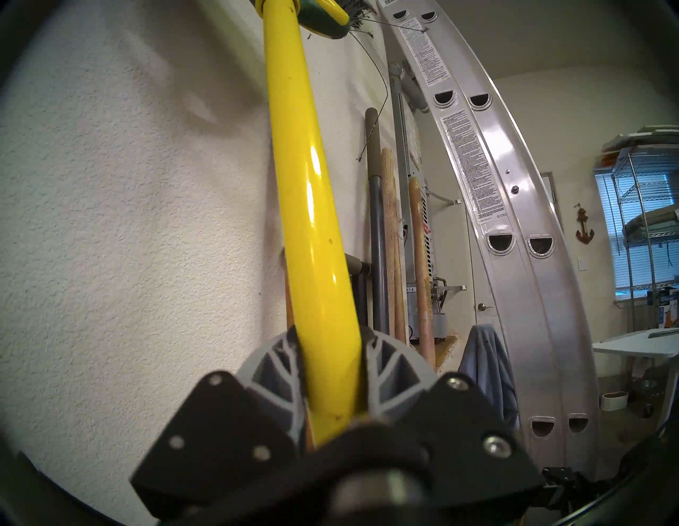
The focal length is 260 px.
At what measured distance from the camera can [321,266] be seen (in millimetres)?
112

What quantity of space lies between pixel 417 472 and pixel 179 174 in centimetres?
28.8

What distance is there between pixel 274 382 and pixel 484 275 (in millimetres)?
2853

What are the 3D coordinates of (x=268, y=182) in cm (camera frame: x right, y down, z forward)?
(-9.4, -10.8, 34.4)

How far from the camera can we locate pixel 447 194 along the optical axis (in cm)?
266.6

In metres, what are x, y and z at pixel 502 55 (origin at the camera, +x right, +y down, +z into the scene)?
(1.718, -2.156, 2.185)

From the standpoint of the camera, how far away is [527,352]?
1.188ft

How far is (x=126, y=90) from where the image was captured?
0.602 ft

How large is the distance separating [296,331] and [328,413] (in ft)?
0.119

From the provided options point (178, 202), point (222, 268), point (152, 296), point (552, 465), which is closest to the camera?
point (152, 296)

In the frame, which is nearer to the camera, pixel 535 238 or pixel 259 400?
pixel 259 400

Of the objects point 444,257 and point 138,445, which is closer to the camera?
point 138,445

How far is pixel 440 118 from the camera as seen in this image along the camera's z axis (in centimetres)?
46.4

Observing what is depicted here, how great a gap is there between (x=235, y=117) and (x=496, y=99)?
465 mm

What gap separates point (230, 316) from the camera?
0.277 metres

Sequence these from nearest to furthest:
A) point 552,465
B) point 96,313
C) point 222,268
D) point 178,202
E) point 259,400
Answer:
point 259,400 → point 96,313 → point 178,202 → point 222,268 → point 552,465

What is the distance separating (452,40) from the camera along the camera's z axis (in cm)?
48.0

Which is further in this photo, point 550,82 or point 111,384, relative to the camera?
point 550,82

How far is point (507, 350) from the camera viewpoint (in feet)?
1.231

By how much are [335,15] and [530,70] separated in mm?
3512

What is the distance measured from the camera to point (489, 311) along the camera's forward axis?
2.441m

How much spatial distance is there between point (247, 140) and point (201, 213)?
12.1 centimetres

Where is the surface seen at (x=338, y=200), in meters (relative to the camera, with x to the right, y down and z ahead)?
(0.003, -0.121, 0.504)
